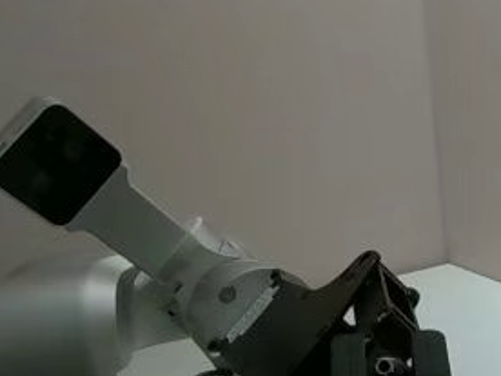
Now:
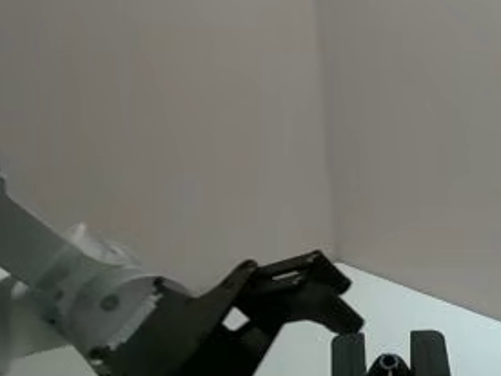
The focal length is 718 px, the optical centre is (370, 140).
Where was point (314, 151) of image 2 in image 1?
[424, 150]
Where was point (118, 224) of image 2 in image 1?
[232, 222]
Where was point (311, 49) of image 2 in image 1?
[419, 47]
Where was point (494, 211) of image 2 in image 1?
out of view
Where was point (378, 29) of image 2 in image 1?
[489, 24]
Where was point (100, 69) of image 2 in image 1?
[214, 70]
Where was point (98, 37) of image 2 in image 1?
[212, 38]
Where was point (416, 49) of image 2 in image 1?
out of view
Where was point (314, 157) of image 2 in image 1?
[424, 156]
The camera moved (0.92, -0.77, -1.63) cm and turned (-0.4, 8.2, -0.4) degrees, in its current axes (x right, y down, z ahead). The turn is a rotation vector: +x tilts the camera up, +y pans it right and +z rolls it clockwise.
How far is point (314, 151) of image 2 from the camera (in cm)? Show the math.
Same point in image 1: (424, 150)
Lens distortion: small
Corrected for the turn = (424, 150) rotated by (0.4, -8.2, 0.4) degrees = (321, 145)
Disparity in x = 321 − 314 = 7 px, too small to triangulate
Estimated depth ≈ 100.4 cm
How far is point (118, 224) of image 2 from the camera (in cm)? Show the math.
Same point in image 1: (232, 222)
Lens distortion: small
Corrected for the turn = (232, 222) rotated by (0.4, -8.2, 0.4) degrees = (121, 219)
Disparity in y = 219 − 224 = -5 px, too small to triangulate
Estimated depth ≈ 86.1 cm
